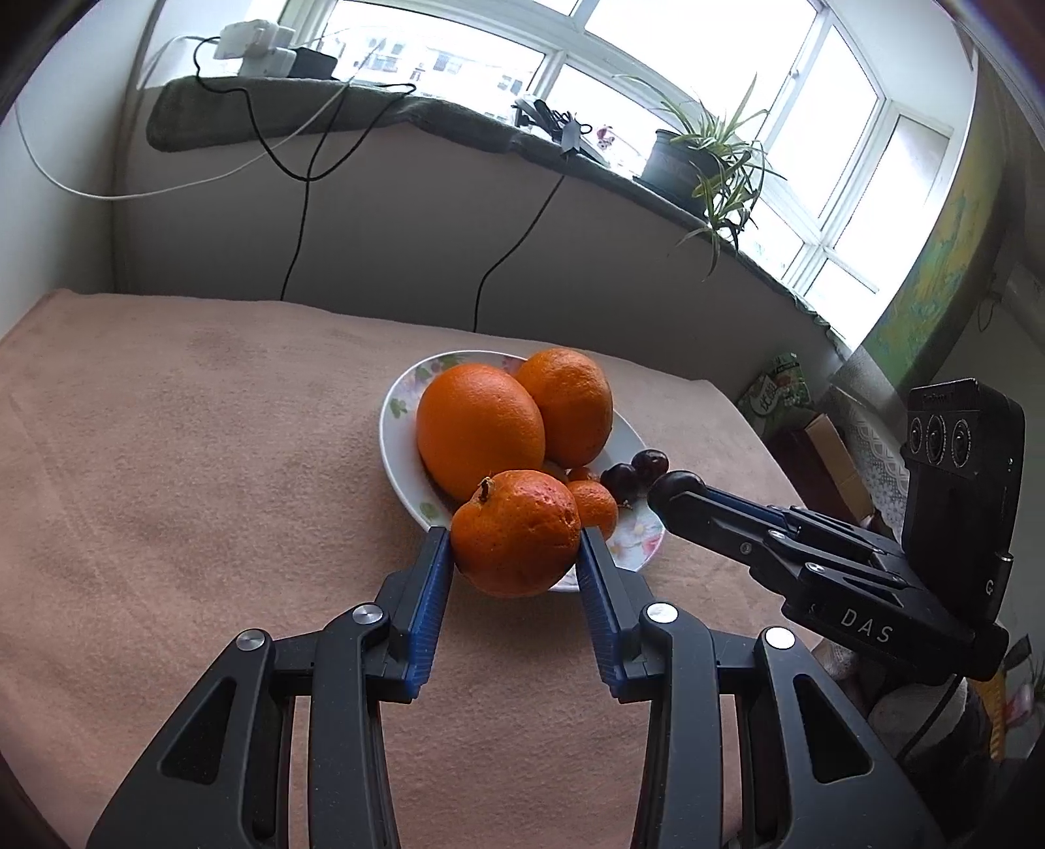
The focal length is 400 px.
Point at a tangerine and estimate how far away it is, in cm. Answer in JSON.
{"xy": [516, 533], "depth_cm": 10.5}
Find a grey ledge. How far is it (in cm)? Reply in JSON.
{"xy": [392, 112], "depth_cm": 29.1}
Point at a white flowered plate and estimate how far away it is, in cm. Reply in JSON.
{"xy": [399, 445], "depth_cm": 19.8}
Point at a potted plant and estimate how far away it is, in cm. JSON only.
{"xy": [706, 157], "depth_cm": 41.2}
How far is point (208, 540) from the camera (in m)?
0.14
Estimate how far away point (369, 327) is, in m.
0.30
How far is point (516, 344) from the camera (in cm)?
37.9
